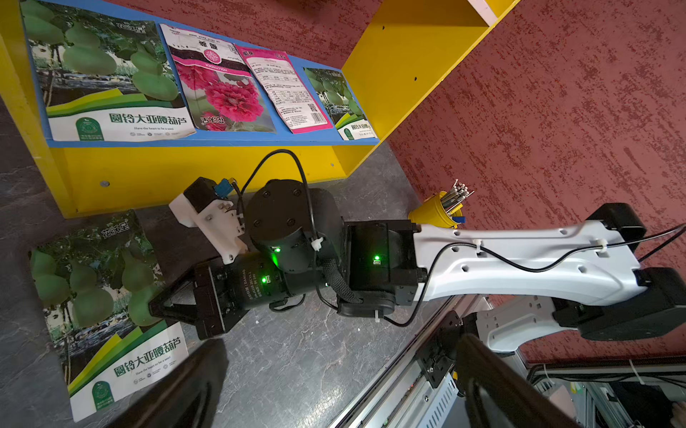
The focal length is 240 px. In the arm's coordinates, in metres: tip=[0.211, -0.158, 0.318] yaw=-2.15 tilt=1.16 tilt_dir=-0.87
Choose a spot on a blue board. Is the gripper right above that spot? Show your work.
Blue board: pixel (327, 137)
Going straight down, the gripper lands at: (208, 378)
Offset right in the picture ≈ 0.080 m
Offset up in the picture ≈ 0.343 m
Picture right, in the arm's axes = (cos(yaw), sin(yaw)) = (cos(-2.15), sin(-2.15)) = (-0.547, -0.837)
Picture up, in the arm's axes = (-sin(yaw), cos(yaw)) = (0.837, -0.547)
Move = offset right × picture right + offset up × picture up = 0.080 × (-0.547, -0.837) + 0.343 × (0.837, -0.547) = (0.243, -0.255) m
Goal = tip + move = (0.211, -0.158) + (0.243, -0.255) = (0.454, -0.413) m
Distance to move = √(0.243² + (-0.255)²) = 0.352 m
Lined up (within 0.02 m)? 0.352 ≥ 0.02, so no
